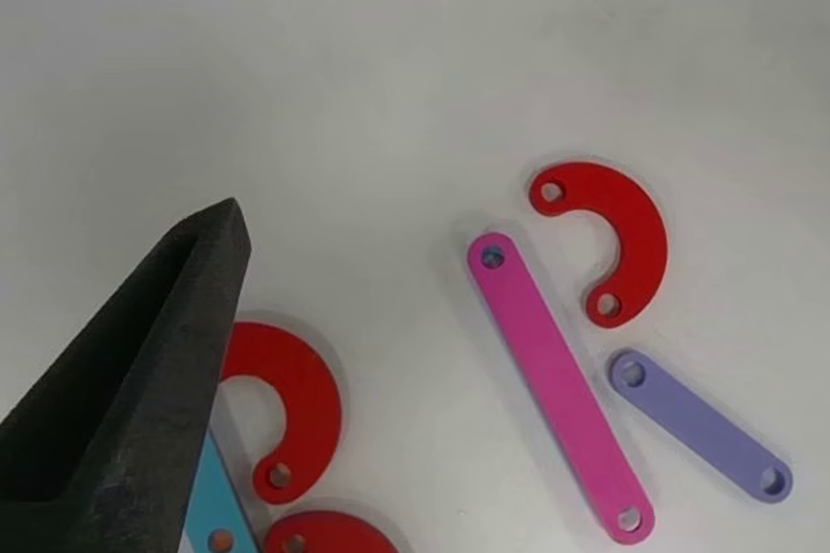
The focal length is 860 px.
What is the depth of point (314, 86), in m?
0.345
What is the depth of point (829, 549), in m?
0.346
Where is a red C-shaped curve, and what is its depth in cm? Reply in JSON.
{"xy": [570, 187], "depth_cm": 34.9}
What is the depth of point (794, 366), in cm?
35.4
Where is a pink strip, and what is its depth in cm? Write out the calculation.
Location: (505, 283)
Opposite edges: (480, 236), (639, 541)
Apparent size = sqrt((639 - 480)^2 + (541 - 236)^2) = 344 px
Physical size: about 13.2 cm
Distance from the camera = focal length * physical size / apparent size = 860 * 13.2 / 344 = 33.0 cm
